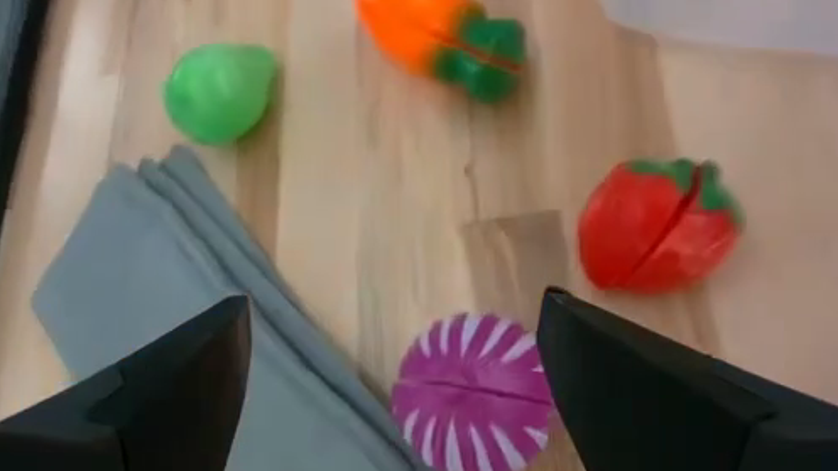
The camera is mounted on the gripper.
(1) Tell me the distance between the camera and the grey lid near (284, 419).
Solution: 0.220 m
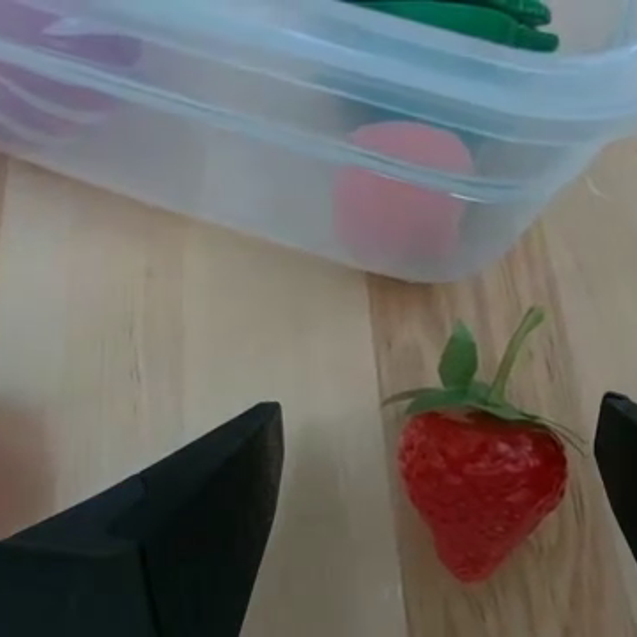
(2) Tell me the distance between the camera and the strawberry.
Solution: 0.101 m
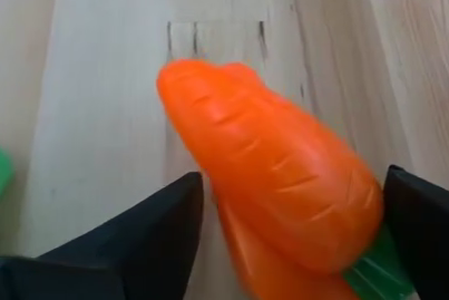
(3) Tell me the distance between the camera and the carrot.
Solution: 0.086 m
